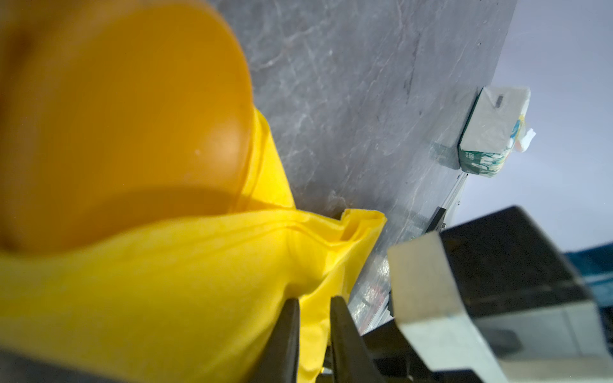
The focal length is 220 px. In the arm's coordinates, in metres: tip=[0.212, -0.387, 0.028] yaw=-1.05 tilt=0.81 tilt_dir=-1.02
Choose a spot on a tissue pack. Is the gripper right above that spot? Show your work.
Tissue pack: at (491, 132)
Going straight down, the gripper lands at: (302, 307)
Gap right in the image ≈ 0.331 m
Gap up in the image ≈ 0.027 m
Image right, in the arm's axes = (cos(yaw), sin(yaw)) = (cos(-1.05), sin(-1.05)) = (0.498, -0.867)
Image up, in the arm's axes = (-sin(yaw), cos(yaw)) = (0.867, 0.498)
Move = gap right × image right + gap up × image up = 0.331 × (0.498, -0.867) + 0.027 × (0.867, 0.498) = (0.188, -0.274) m
Target = tip + move = (0.212, -0.387) + (0.188, -0.274) = (0.400, -0.661) m
Length of the move = √(0.188² + (-0.274)²) = 0.332 m
Lined up (within 0.02 m)? 0.332 ≥ 0.02, so no
